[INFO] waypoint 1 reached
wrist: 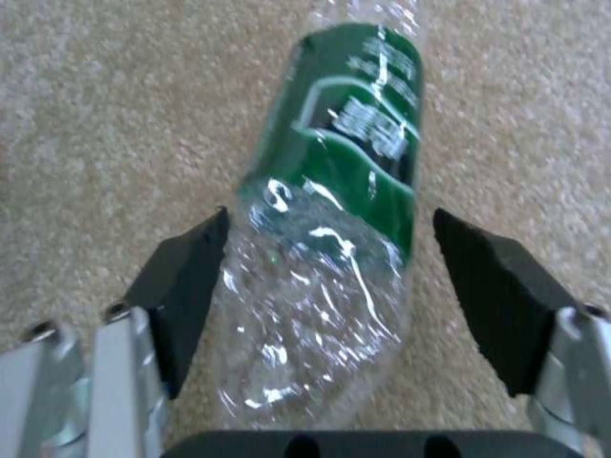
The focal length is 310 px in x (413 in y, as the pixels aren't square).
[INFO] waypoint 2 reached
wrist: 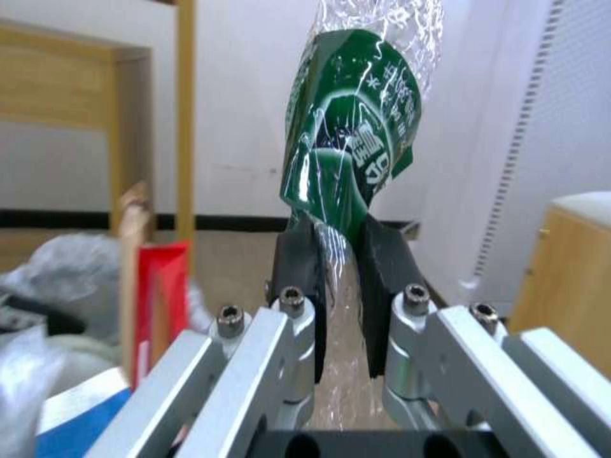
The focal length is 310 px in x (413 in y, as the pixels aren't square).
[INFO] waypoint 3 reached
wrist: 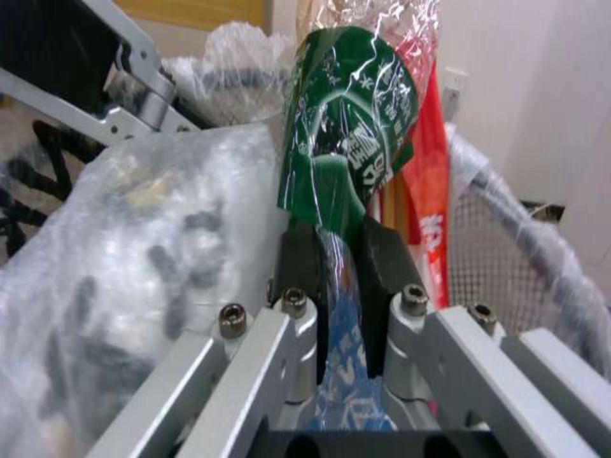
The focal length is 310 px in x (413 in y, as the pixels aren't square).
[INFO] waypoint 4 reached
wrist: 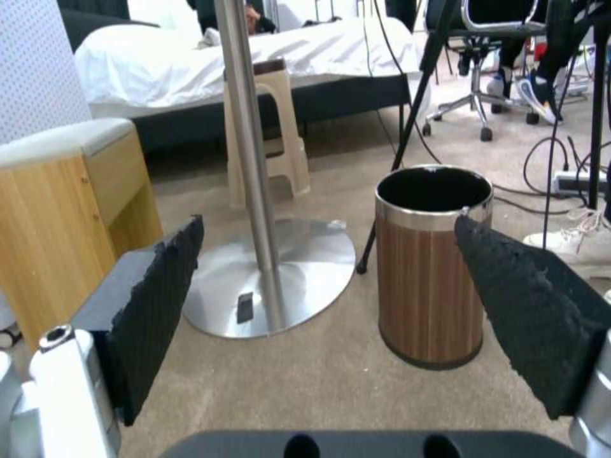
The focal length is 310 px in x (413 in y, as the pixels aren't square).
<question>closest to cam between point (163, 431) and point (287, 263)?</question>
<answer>Should be point (163, 431).</answer>
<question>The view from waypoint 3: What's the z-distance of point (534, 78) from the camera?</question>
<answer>44.5 inches or so.</answer>
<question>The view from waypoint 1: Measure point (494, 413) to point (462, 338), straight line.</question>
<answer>It's about 1.0 inches.</answer>
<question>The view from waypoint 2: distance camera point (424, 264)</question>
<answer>Looks like 45.2 inches.</answer>
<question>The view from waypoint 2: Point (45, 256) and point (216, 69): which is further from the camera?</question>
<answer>It's point (216, 69).</answer>
